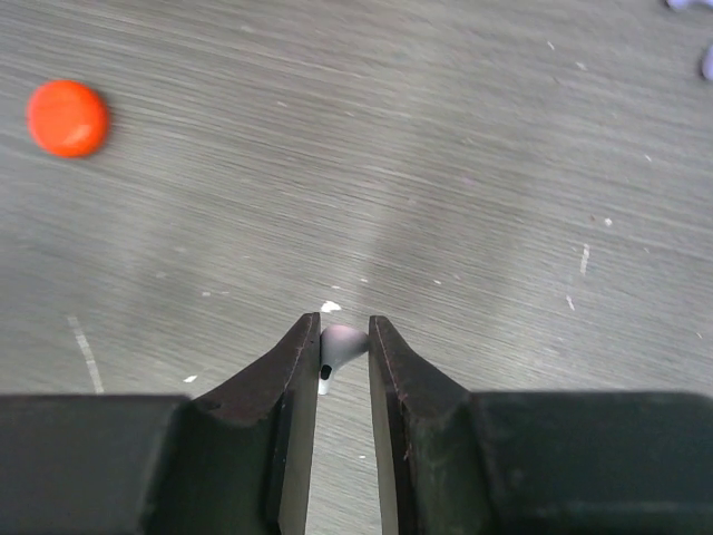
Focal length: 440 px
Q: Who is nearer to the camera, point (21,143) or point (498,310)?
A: point (498,310)
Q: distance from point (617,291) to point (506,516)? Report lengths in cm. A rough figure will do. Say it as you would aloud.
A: twenty-seven centimetres
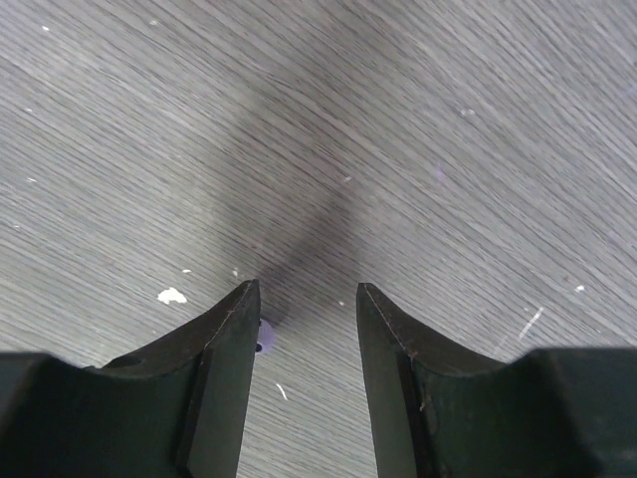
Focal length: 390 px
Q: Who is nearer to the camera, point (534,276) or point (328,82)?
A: point (328,82)
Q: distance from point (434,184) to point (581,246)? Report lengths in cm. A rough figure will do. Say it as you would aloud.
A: seven centimetres
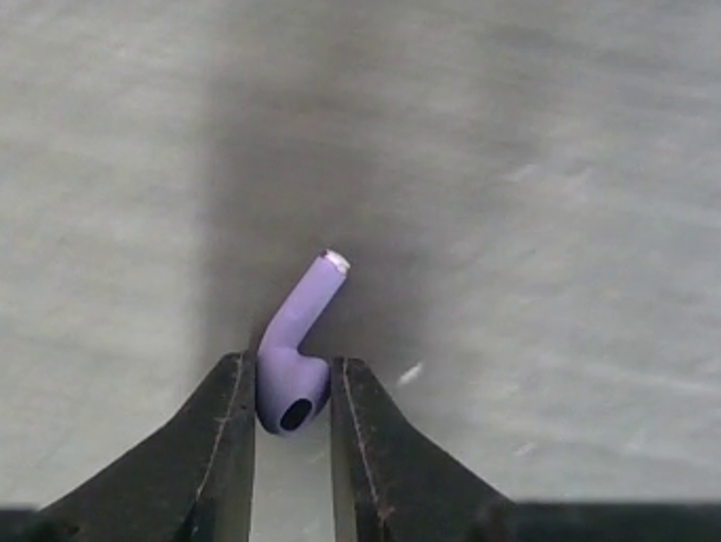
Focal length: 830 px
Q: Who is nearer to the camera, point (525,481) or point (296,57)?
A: point (296,57)
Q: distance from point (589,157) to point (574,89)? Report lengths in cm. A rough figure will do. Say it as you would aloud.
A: one centimetre
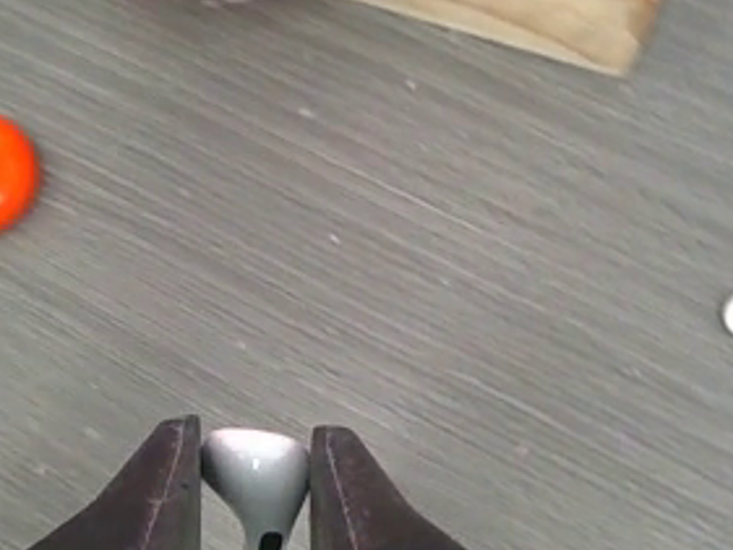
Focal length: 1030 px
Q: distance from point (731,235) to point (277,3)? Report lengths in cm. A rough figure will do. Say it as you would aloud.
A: twenty centimetres
